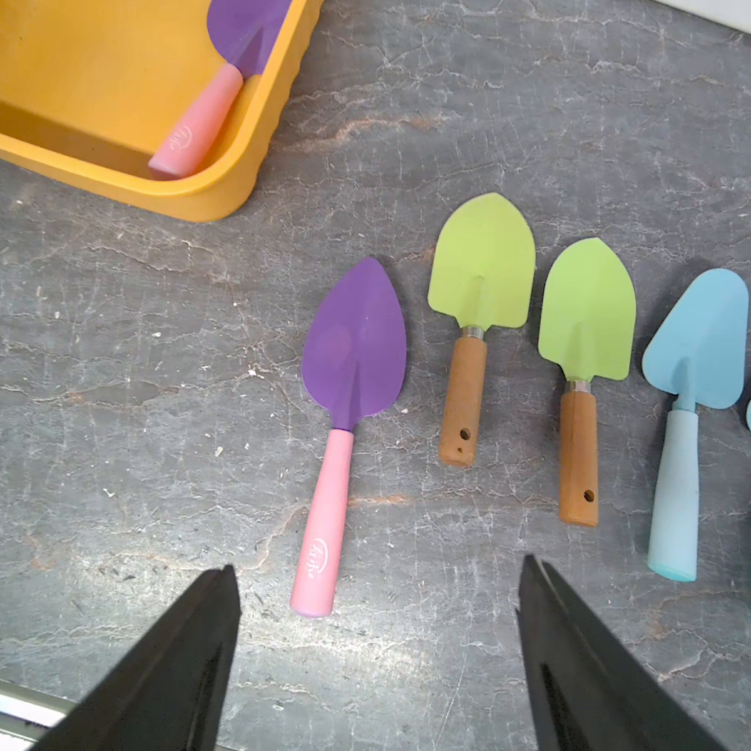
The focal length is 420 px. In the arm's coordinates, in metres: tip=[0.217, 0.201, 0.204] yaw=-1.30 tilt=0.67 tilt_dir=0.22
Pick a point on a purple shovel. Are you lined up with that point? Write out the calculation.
Purple shovel: pixel (356, 348)
Spot straight below the gripper: (359, 506)
Error right in the image ≈ -0.004 m
Error up in the image ≈ 0.100 m
Image right, in the arm's axes = (cos(yaw), sin(yaw)) = (cos(-1.30), sin(-1.30)) = (0.267, -0.964)
Image up, in the arm's axes = (-sin(yaw), cos(yaw)) = (0.964, 0.267)
Move = error right · image right + error up · image up = -0.004 · (0.267, -0.964) + 0.100 · (0.964, 0.267) = (0.095, 0.031) m
Target = tip + move = (0.217, 0.201) + (0.095, 0.031) = (0.312, 0.232) m
Distance to move = √(0.095² + 0.031²) = 0.100 m
Lined up (within 0.02 m)? 0.100 ≥ 0.02, so no
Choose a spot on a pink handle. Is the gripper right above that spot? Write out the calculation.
Pink handle: pixel (326, 514)
Spot straight below the gripper: (359, 506)
Error right in the image ≈ -0.021 m
Error up in the image ≈ -0.001 m
Image right, in the arm's axes = (cos(yaw), sin(yaw)) = (cos(-1.30), sin(-1.30)) = (0.267, -0.964)
Image up, in the arm's axes = (-sin(yaw), cos(yaw)) = (0.964, 0.267)
Move = error right · image right + error up · image up = -0.021 · (0.267, -0.964) + (-0.001) · (0.964, 0.267) = (-0.007, 0.020) m
Target = tip + move = (0.217, 0.201) + (-0.007, 0.020) = (0.210, 0.221) m
Distance to move = √((-0.007)² + 0.020²) = 0.021 m
Lined up (within 0.02 m)? 0.021 ≥ 0.02, so no
